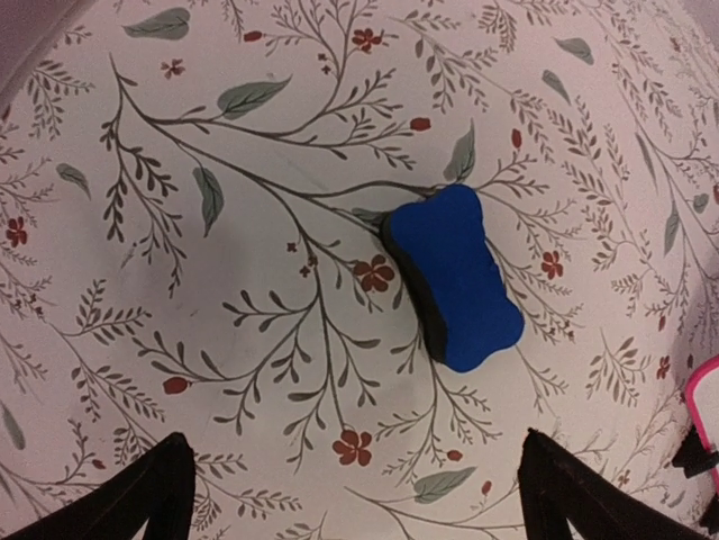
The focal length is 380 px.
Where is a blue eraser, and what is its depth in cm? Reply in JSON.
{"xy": [433, 236], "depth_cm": 13.8}
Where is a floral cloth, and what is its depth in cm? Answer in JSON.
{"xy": [208, 156], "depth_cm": 14.2}
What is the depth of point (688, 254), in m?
0.196
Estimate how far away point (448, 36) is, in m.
0.162
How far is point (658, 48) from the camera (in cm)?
19.6
